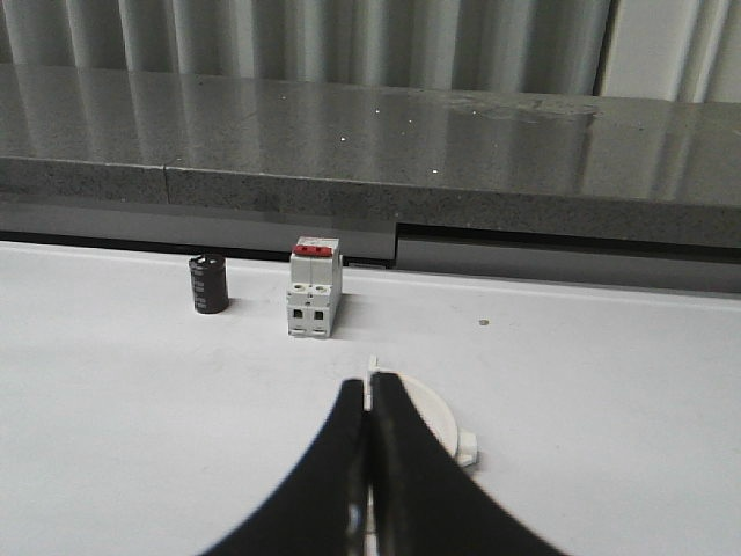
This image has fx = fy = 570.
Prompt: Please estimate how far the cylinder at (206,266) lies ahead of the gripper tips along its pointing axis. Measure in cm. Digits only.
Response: 36.1

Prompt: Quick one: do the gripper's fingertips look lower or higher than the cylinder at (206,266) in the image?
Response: lower

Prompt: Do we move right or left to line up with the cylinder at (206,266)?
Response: left

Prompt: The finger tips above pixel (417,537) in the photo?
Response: yes

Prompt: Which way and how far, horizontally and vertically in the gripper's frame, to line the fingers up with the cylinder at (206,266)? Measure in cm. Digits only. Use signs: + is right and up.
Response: -14.4, -10.3

